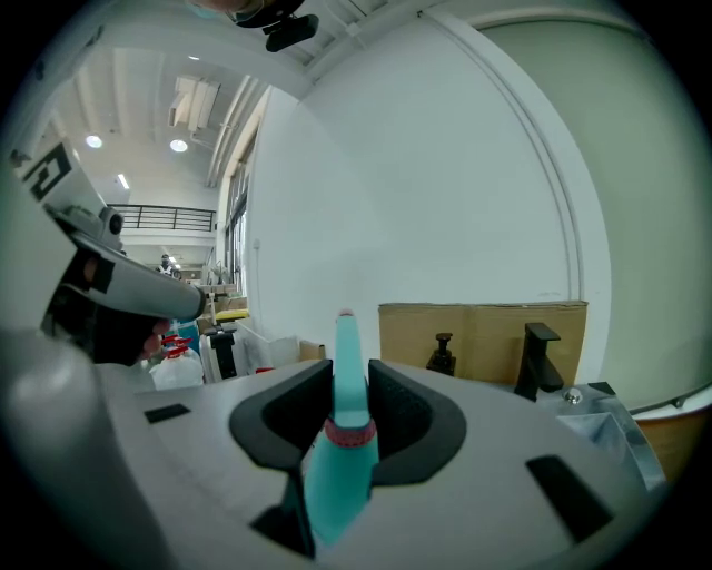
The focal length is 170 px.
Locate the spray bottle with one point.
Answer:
(339, 445)

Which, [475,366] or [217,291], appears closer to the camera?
[475,366]

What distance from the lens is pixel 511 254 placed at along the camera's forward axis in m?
0.341

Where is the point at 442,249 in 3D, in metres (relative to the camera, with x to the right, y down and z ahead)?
(0.254, -0.094, 0.460)

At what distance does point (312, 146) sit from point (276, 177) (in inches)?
20.13

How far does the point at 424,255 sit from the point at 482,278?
182 millimetres

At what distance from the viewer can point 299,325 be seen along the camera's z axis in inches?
39.18

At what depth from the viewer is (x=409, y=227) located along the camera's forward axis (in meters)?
0.521

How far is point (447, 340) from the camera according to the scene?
1.197 ft

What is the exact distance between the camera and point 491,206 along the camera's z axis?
36.3cm

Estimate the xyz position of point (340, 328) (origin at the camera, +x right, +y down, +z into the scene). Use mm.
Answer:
(-11, 33, 115)

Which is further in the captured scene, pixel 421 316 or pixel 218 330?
pixel 218 330

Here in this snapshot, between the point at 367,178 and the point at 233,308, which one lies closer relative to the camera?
the point at 367,178

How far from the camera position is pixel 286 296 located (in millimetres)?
1096

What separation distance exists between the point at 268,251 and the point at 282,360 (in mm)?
869

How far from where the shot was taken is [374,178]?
1.962ft

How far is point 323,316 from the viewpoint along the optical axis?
0.833 m
